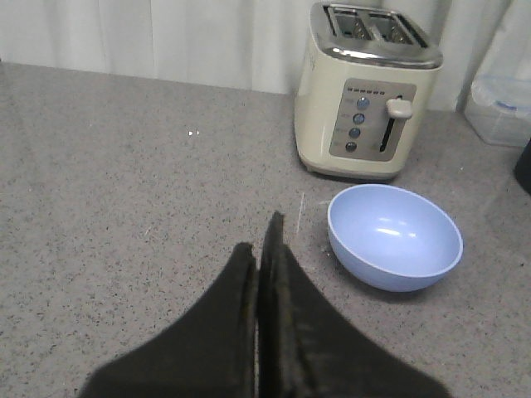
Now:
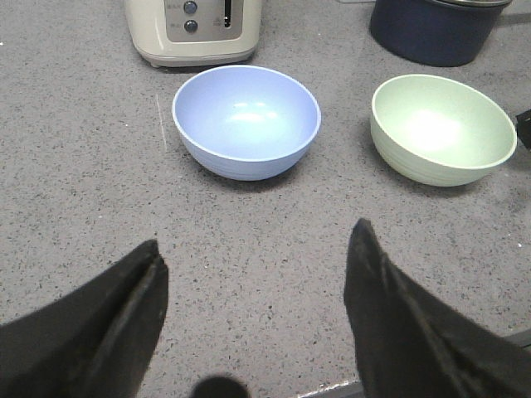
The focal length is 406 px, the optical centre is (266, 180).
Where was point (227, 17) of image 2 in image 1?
[383, 144]
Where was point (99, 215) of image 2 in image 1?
hidden
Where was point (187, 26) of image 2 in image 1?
[347, 146]
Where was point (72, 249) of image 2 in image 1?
hidden
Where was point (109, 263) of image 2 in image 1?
hidden
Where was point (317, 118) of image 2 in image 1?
[459, 249]
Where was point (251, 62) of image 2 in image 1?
[394, 182]
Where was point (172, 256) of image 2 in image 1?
hidden
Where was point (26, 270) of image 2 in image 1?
hidden
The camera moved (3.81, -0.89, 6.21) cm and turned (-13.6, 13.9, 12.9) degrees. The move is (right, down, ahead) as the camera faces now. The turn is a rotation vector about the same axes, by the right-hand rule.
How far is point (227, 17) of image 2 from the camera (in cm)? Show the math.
Same point in image 1: (383, 144)
Lens distortion: small
With the camera's turn undone = (383, 144) rotated by (13.6, -13.9, -12.9) degrees = (263, 31)
Disparity in x = 263 - 227 = 36 px
Pixels from centre = 263 - 266 = -3 px
Depth = (focal length * move right - pixels from centre * move ahead) / disparity = (406 * 3.81 - (-3) * 6.21) / 36 = (1546.86 - (-18.63)) / 36 = 1565.49 / 36 = 43.5 cm
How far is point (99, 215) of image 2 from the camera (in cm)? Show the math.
Same point in image 1: hidden, so can't triangulate
Estimated depth ~ 34.4 cm
